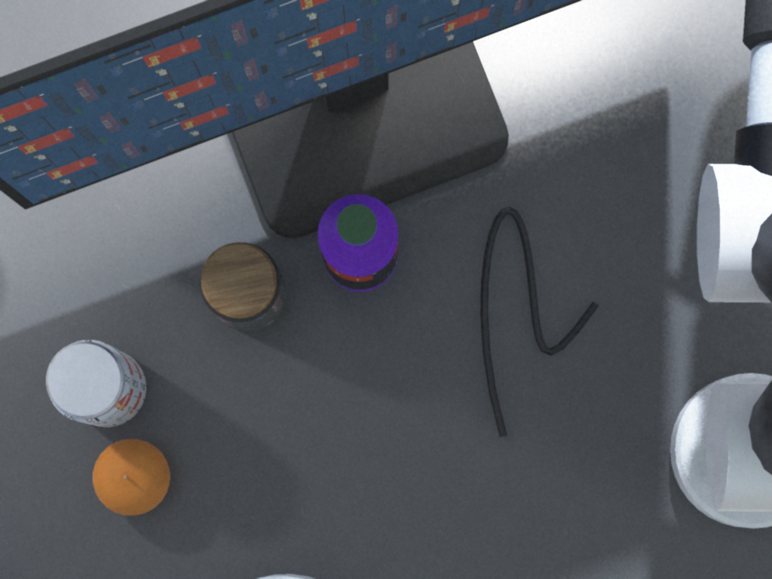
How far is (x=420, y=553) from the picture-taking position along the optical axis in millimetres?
1549

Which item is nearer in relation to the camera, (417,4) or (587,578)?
(417,4)

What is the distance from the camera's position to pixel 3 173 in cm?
131.7

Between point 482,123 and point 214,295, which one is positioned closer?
point 214,295

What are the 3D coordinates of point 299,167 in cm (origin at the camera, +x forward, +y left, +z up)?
(157.4, 7.3, 10.3)

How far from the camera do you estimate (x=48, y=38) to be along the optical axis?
1.60 meters

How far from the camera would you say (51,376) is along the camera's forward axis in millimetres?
1439

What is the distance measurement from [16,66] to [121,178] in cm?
13.2

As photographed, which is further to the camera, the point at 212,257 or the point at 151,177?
the point at 151,177

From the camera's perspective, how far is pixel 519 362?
1566 mm

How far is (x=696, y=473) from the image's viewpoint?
1.52 meters

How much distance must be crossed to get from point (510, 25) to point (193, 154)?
30.2 cm

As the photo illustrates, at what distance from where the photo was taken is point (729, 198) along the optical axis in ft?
4.13

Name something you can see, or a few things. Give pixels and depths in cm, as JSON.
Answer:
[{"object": "bottle", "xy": [359, 242], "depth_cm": 139.2}]

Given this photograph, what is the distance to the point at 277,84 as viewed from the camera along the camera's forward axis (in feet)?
4.49

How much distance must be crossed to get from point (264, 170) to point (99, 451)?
0.27 meters

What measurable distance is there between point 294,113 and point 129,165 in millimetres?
189

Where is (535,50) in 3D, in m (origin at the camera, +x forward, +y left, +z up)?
(1.595, -0.128, 0.205)
